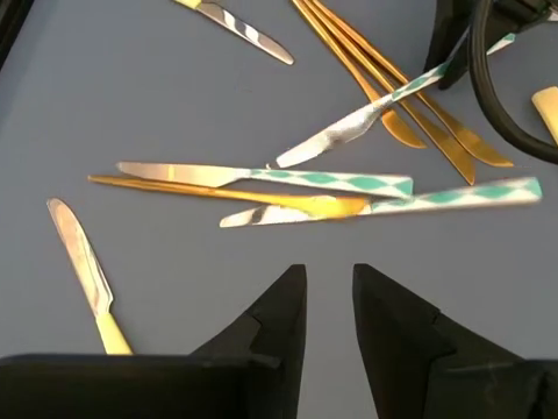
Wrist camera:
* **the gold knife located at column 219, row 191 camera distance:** 287 mm
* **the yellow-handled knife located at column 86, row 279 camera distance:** 278 mm
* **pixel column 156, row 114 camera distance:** 316 mm
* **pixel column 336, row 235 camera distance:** 268 mm
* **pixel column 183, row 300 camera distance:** 266 mm
